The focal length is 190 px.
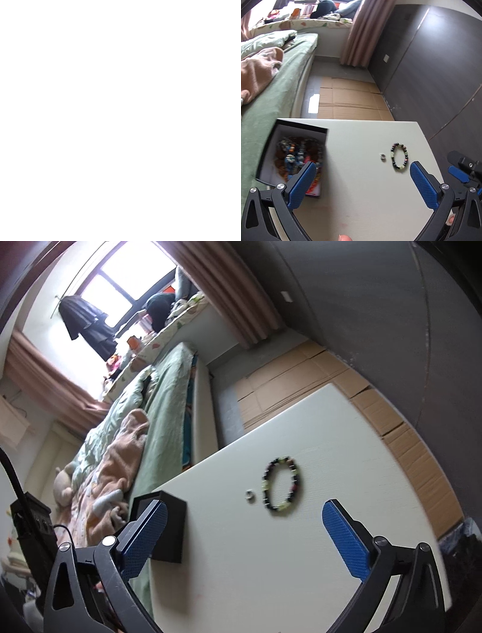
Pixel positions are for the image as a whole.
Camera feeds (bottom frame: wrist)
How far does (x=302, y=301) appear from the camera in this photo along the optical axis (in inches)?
30.47

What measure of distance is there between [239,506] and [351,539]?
0.642 ft

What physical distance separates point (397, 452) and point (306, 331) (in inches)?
40.42

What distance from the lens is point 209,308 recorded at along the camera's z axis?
3.956 ft

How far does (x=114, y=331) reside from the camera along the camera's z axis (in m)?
1.517

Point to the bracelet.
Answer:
(282, 487)

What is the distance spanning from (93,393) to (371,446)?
2379 mm

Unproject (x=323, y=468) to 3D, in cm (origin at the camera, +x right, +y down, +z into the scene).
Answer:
(9.7, 2.4, 21.0)

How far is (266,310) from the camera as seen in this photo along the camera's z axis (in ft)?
3.955

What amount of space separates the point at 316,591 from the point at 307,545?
56mm

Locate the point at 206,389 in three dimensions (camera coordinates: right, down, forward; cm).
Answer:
(-24.7, -38.8, 117.0)

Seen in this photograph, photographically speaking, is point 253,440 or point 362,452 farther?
point 253,440

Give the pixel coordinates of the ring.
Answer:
(249, 496)

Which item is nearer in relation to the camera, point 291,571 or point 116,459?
point 291,571

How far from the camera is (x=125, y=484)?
0.463 metres

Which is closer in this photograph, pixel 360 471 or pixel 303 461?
pixel 360 471

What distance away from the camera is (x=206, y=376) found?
1332mm

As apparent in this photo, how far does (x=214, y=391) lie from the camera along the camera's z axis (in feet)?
4.712

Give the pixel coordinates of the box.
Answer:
(169, 527)

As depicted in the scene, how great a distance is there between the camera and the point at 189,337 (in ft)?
4.485
